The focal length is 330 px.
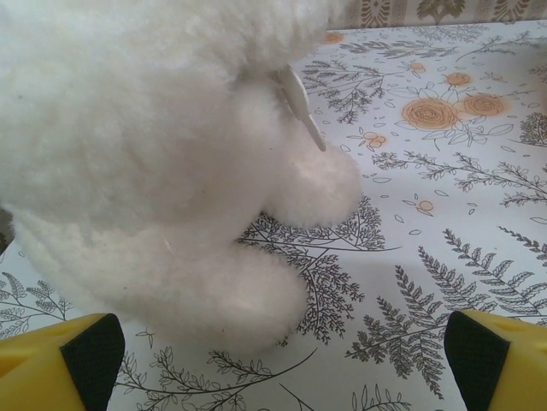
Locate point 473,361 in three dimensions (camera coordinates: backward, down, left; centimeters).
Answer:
(-8.1, 3.8, -4.8)

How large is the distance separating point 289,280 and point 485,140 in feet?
0.57

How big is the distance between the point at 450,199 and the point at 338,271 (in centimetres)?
8.4

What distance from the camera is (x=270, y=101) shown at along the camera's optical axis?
111 mm

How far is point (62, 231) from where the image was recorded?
0.319 feet

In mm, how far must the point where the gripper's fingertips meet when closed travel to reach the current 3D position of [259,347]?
59

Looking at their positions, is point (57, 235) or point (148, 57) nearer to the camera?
point (148, 57)

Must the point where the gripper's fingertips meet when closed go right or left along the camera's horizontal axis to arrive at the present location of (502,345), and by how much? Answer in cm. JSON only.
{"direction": "right", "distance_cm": 4.7}

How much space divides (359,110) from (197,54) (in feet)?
0.72

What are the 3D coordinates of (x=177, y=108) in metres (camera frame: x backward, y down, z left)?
(-0.066, -0.020, 0.020)

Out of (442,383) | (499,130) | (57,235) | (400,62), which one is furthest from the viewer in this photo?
(400,62)

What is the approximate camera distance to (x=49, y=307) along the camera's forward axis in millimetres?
184

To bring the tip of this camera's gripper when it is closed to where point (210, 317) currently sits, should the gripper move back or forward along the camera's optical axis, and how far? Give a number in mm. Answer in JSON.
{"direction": "forward", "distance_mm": 40}

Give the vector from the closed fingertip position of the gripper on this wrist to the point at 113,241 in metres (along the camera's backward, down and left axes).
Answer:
(-0.002, -0.024, 0.049)

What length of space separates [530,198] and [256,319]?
0.17 metres

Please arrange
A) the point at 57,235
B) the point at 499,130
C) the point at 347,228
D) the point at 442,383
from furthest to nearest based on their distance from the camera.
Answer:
1. the point at 499,130
2. the point at 347,228
3. the point at 442,383
4. the point at 57,235

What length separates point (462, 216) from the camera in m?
0.19

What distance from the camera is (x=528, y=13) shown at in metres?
0.36

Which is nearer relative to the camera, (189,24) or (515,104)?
(189,24)

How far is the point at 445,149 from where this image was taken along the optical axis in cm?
22.6

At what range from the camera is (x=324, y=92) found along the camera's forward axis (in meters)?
0.29

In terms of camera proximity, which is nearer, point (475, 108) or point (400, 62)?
point (475, 108)

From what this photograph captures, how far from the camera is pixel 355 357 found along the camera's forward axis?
0.15m

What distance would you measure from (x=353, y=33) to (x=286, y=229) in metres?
0.26

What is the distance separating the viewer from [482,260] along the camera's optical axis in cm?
17.0

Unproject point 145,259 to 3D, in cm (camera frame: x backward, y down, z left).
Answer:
(-10.5, 1.7, 4.1)

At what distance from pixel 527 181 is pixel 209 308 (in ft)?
0.65
